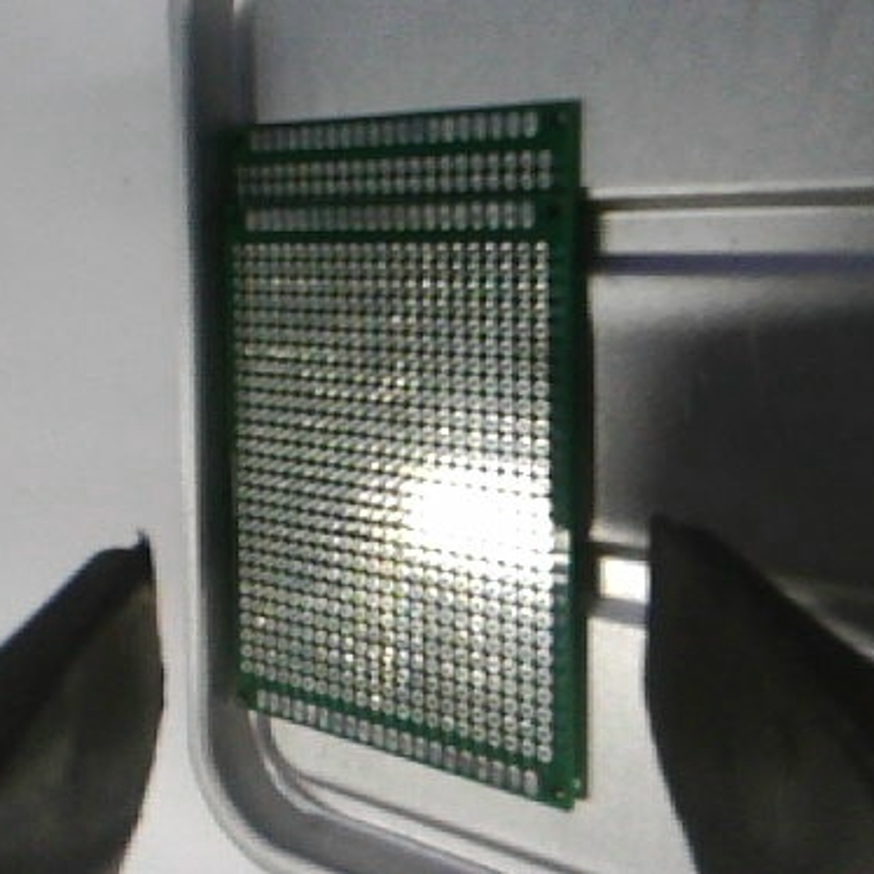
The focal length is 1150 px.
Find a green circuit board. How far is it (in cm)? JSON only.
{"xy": [403, 248], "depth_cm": 16.1}
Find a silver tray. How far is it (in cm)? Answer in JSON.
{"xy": [830, 8], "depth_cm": 12.5}
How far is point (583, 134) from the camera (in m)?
0.144
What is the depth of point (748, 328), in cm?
13.3
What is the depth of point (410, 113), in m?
0.159
